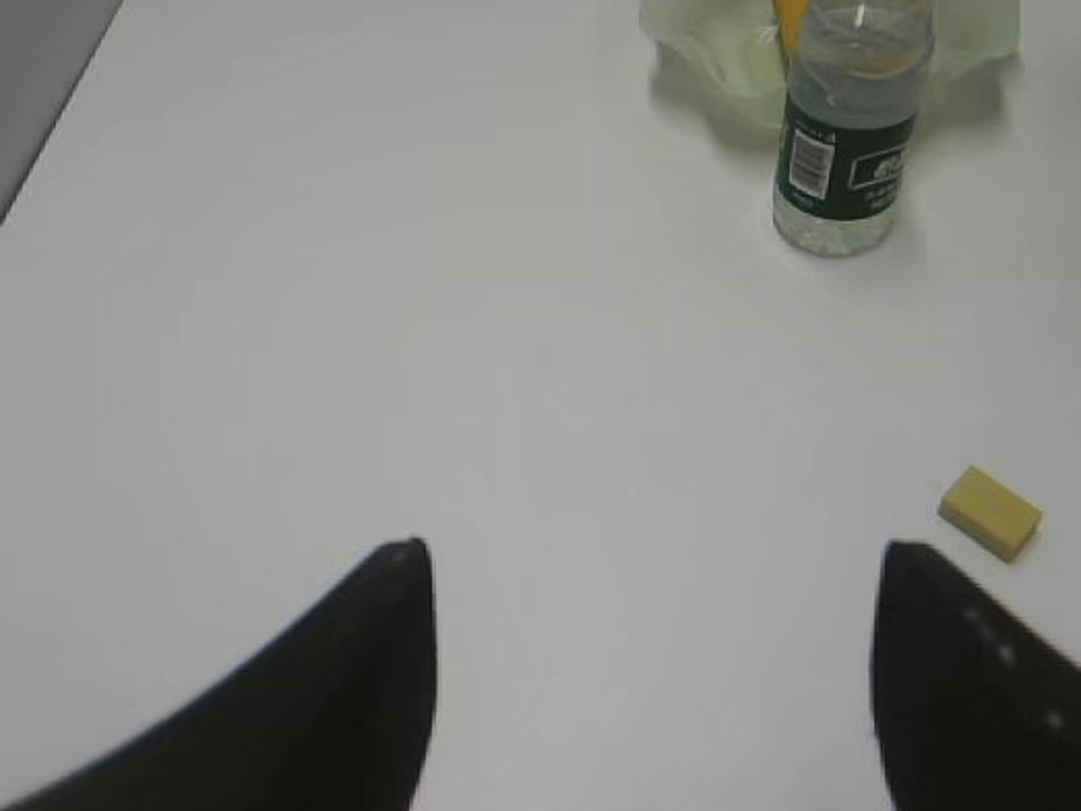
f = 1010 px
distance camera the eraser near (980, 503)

Close to 38.2 cm.

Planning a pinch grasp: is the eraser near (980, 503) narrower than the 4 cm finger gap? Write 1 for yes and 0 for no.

1

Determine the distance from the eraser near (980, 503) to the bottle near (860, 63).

Roughly 18.0 cm in a straight line.

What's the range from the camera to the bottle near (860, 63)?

Somewhere near 41.2 cm.

